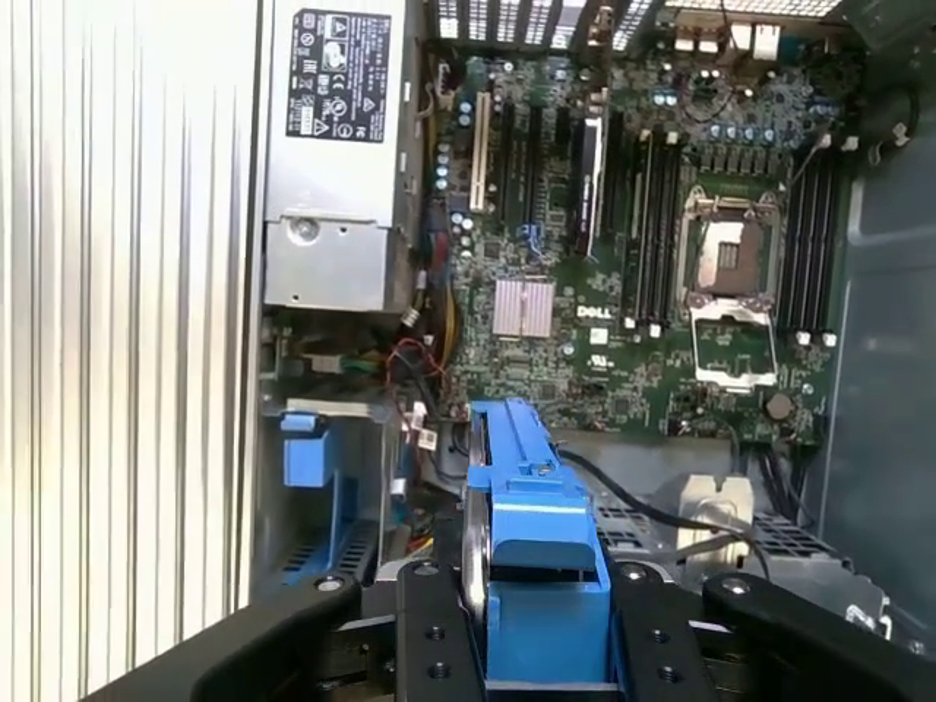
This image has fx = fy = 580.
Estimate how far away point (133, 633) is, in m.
0.314
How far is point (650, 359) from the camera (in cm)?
45.2
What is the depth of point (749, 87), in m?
0.437
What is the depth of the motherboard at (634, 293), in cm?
44.5
